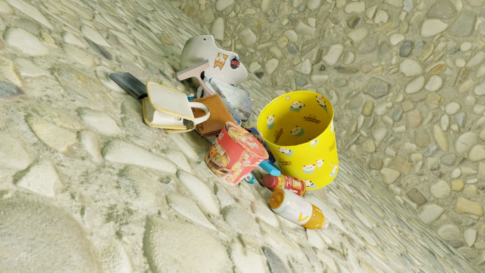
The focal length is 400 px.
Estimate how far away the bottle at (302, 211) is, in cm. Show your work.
Edge pixels: (271, 195), (327, 225)
Actual size: about 17.0 cm
Apparent size = sqrt((327 - 271)^2 + (225 - 195)^2) = 64 px
Distance = focal length * actual size / apparent size = 400 * 17.0 / 64 = 106.2 cm
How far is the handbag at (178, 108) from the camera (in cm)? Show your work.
Edge pixels: (142, 99), (206, 120)
Actual size: about 16.9 cm
Apparent size = sqrt((206 - 142)^2 + (120 - 99)^2) = 67 px
Distance = focal length * actual size / apparent size = 400 * 16.9 / 67 = 100.9 cm
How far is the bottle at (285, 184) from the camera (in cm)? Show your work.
Edge pixels: (262, 179), (306, 188)
Actual size: about 13.1 cm
Apparent size = sqrt((306 - 262)^2 + (188 - 179)^2) = 45 px
Distance = focal length * actual size / apparent size = 400 * 13.1 / 45 = 116.4 cm
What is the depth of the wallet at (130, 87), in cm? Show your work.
Edge pixels: (112, 73), (144, 97)
Actual size: about 10.9 cm
Apparent size = sqrt((144 - 112)^2 + (97 - 73)^2) = 40 px
Distance = focal length * actual size / apparent size = 400 * 10.9 / 40 = 109.0 cm
